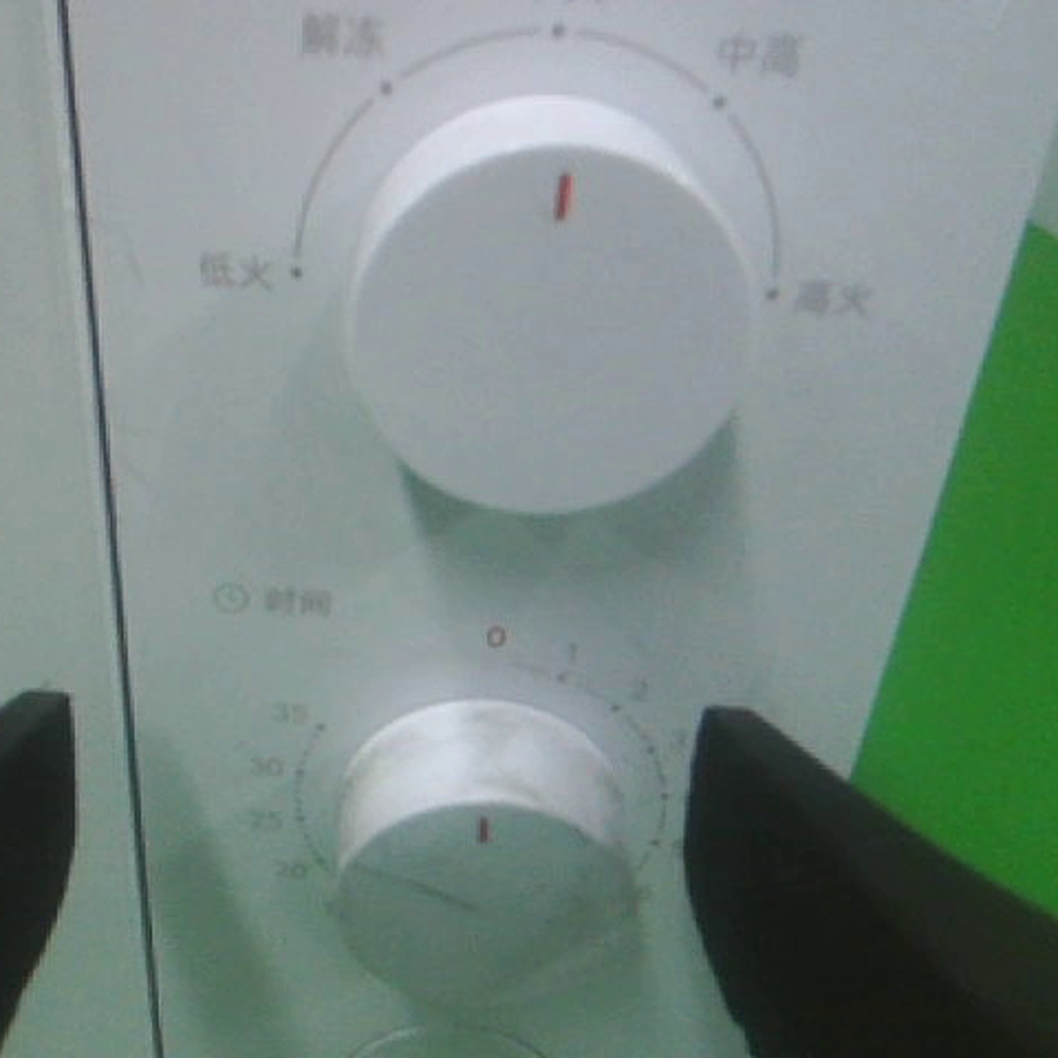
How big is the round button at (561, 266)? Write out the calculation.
Actual span ≈ 3.9 cm
Opposite edges: (498, 508), (604, 105)
Span in the image = √((604 − 498)² + (508 − 105)²) = 417 px
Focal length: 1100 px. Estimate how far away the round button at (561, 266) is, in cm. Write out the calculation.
Depth = focal length × actual span ÷ span in the image = 1100 × 3.9 ÷ 417 = 10.3 cm
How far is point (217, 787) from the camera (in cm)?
14.8
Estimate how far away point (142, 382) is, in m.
0.121
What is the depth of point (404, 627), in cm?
13.5
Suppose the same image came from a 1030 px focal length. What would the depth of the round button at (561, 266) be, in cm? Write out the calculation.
Depth = focal length × actual span ÷ span in the image = 1030 × 3.9 ÷ 417 = 9.6 cm
